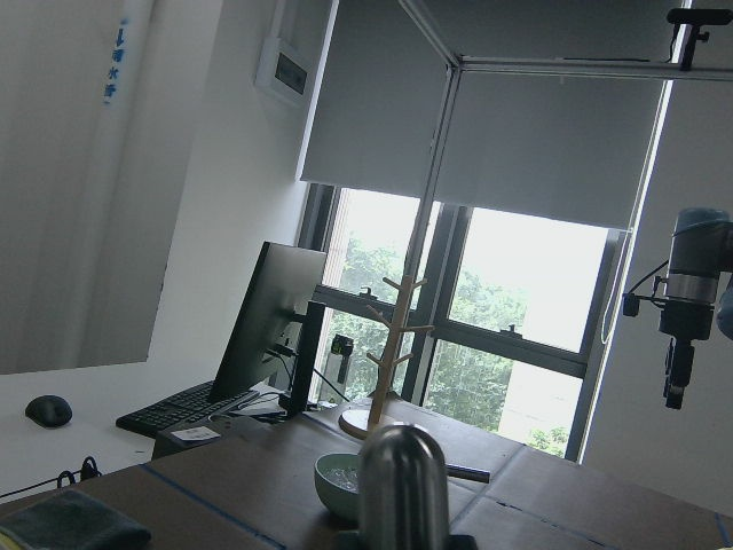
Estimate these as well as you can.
- estimated 3D distance, the spot at pixel (218,220) to the spot at pixel (489,180): 1.32 m
- the spot at pixel (157,40) z-depth: 2.39 m
- the spot at pixel (186,198) depth estimate: 2.35 m
- distance camera to the spot at pixel (127,389): 1.36 m
- closest between the spot at pixel (218,220) and the spot at pixel (329,415): the spot at pixel (329,415)
